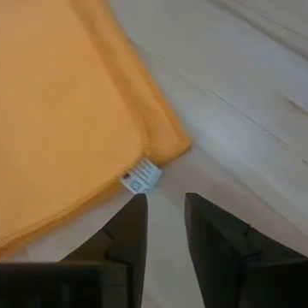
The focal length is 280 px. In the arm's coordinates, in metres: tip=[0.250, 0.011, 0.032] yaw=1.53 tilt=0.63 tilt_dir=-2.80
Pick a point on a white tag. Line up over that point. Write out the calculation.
White tag: pixel (142, 178)
Where the gripper would land: (180, 207)
Gap right in the image ≈ -0.021 m
Gap up in the image ≈ 0.017 m
Image right, in the arm's axes = (cos(yaw), sin(yaw)) = (cos(1.53), sin(1.53)) = (0.041, 0.999)
Image up, in the arm's axes = (-sin(yaw), cos(yaw)) = (-0.999, 0.041)
Move = gap right · image right + gap up · image up = -0.021 · (0.041, 0.999) + 0.017 · (-0.999, 0.041) = (-0.018, -0.020) m
New position = tip + move = (0.250, 0.011) + (-0.018, -0.020) = (0.232, -0.009) m
Length of the move = √((-0.018)² + (-0.020)²) = 0.027 m
Lined up to begin with (within 0.02 m)? 0.027 ≥ 0.02, so no
